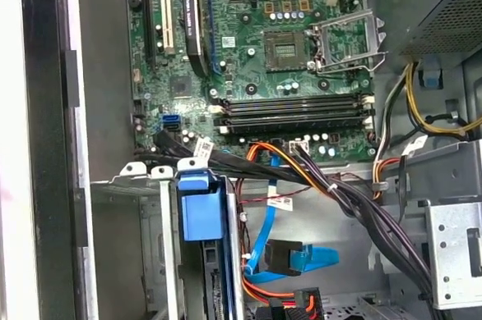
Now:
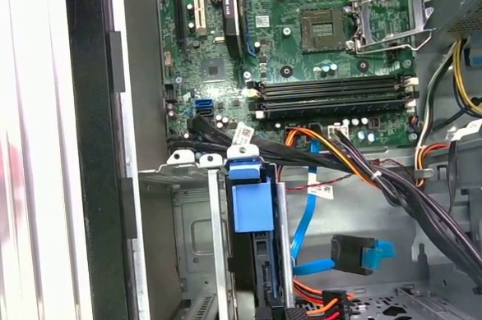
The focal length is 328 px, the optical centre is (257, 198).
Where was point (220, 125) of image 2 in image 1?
[186, 139]
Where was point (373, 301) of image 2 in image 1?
[336, 310]
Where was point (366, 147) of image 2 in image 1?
[327, 161]
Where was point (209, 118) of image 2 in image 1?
[175, 133]
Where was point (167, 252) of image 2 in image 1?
[131, 263]
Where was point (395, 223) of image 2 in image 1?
[356, 235]
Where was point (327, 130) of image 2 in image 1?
[289, 145]
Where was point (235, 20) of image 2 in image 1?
[197, 41]
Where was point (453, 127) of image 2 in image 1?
[410, 143]
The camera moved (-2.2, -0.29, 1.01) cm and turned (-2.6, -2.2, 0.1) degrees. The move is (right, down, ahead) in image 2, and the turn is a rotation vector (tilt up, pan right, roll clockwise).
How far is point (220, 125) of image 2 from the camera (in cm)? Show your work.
Same point in image 1: (186, 139)
Lens distortion: small
Without the rotation = (186, 139) rotated by (2.6, 2.2, -0.1) degrees = (198, 124)
Parallax in x = 198 − 220 = -22 px
Pixels from centre = 198 − 257 = -59 px
Depth = (focal length × move right − pixels from centre × move ahead) / parallax = (328 × (-2.2) − (-59) × 1.01) / (-22) = (-721.6 − (-59.59)) / (-22) = -662.01 / (-22) = 30.1 cm
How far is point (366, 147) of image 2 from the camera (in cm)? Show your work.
Same point in image 1: (327, 161)
Lens distortion: small
Without the rotation = (327, 161) rotated by (2.6, 2.2, -0.1) degrees = (341, 145)
Parallax in x = 341 − 366 = -25 px
Pixels from centre = 341 − 257 = 84 px
Depth = (focal length × move right − pixels from centre × move ahead) / parallax = (328 × (-2.2) − 84 × 1.01) / (-25) = (-721.6 − 84.84) / (-25) = -806.44 / (-25) = 32.3 cm
